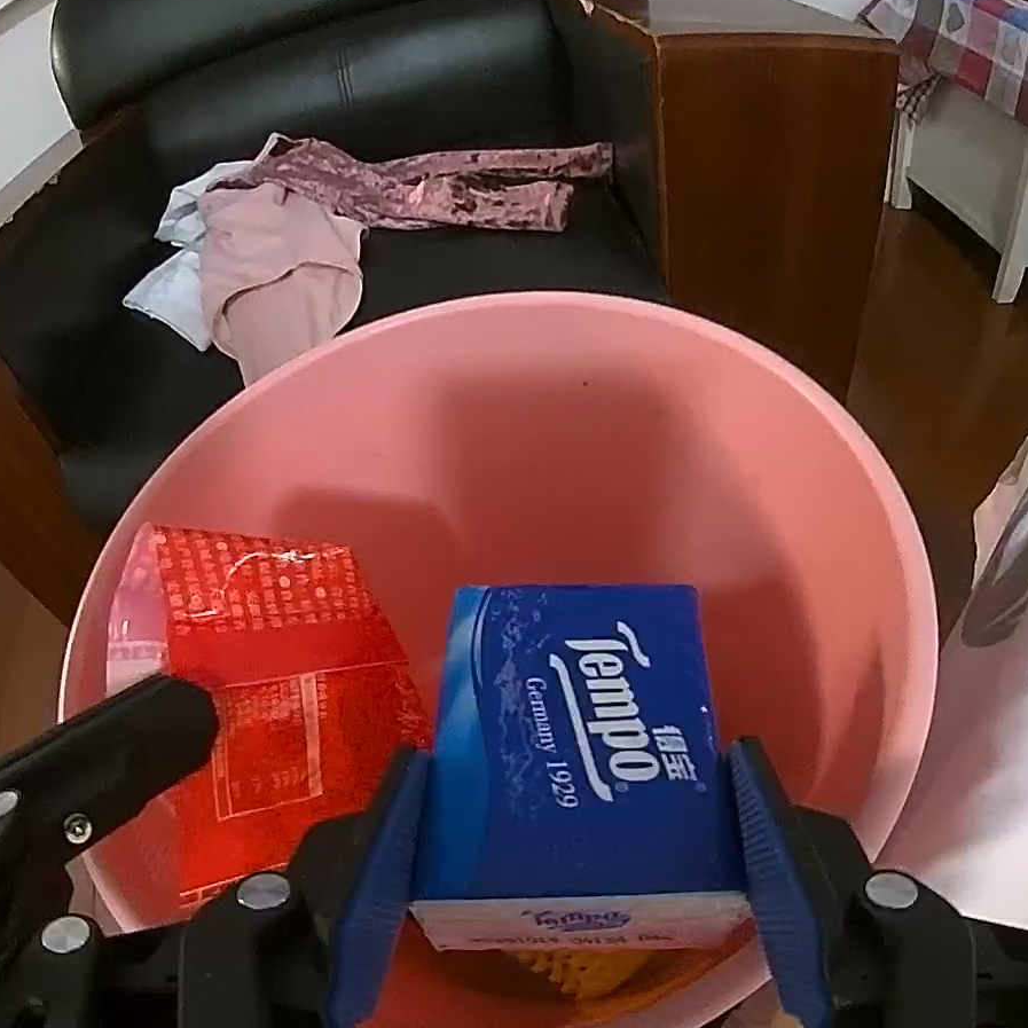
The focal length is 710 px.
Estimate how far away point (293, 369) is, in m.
0.22
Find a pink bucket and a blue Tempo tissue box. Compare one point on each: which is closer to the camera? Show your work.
Pink bucket: at (501, 436), depth ~ 25.9 cm
Blue Tempo tissue box: at (577, 818), depth ~ 10.9 cm
Depths: 10.9 < 25.9
Closer: blue Tempo tissue box
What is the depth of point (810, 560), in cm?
20.5
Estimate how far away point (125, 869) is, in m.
0.12
